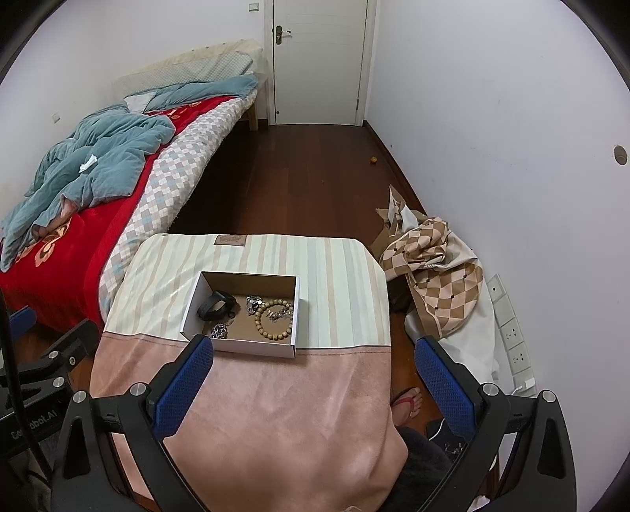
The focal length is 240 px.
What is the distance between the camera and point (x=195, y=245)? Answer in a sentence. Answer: The z-distance from the camera to point (x=195, y=245) is 53.1 cm.
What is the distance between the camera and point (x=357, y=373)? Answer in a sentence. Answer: The z-distance from the camera to point (x=357, y=373) is 37.6 cm.
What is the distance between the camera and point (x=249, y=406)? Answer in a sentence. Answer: The z-distance from the camera to point (x=249, y=406) is 33.4 cm.
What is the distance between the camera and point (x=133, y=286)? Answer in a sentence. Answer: The z-distance from the camera to point (x=133, y=286) is 44.9 cm.
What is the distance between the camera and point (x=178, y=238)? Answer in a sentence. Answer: The z-distance from the camera to point (x=178, y=238) is 54.4 cm.
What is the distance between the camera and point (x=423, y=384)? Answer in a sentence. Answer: The z-distance from the camera to point (x=423, y=384) is 75.0 cm.
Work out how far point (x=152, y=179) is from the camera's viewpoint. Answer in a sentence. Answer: Seen from the camera, point (x=152, y=179) lies at a depth of 66.3 cm.
